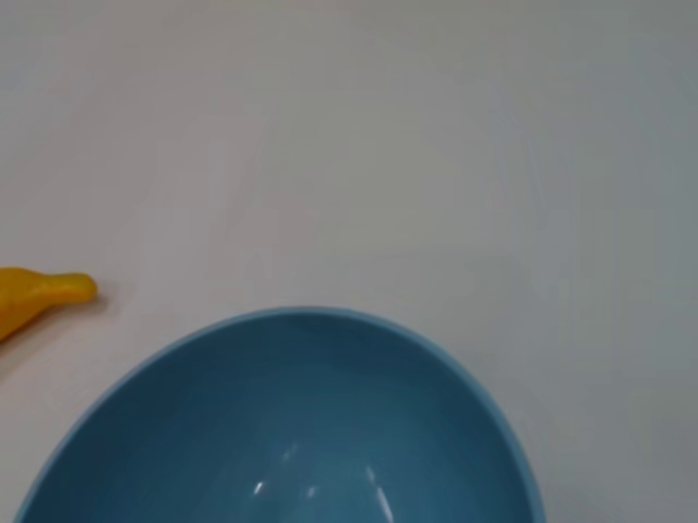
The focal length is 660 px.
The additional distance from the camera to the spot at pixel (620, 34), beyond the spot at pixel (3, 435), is 8.2 cm.
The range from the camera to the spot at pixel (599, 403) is 24.4 cm.
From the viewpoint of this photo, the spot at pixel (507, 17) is 42.0 cm away.
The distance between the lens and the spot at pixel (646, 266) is 27.7 cm.
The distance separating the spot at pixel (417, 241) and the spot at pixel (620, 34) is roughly 18.4 cm.
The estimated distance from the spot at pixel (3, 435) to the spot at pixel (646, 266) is 29.0 cm.
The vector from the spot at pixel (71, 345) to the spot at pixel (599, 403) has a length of 24.2 cm.
